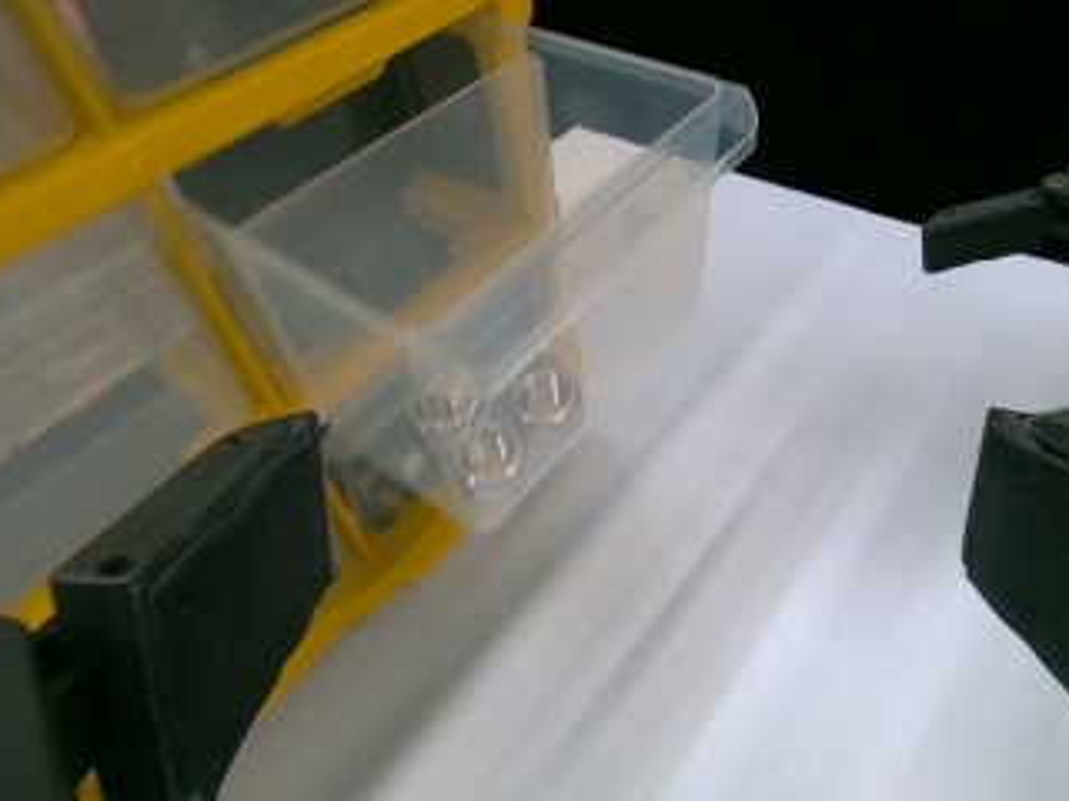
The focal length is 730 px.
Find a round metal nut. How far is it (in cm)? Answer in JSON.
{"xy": [546, 392], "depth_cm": 20.3}
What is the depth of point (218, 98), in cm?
17.6
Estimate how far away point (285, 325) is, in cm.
17.8
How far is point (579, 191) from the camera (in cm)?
25.1
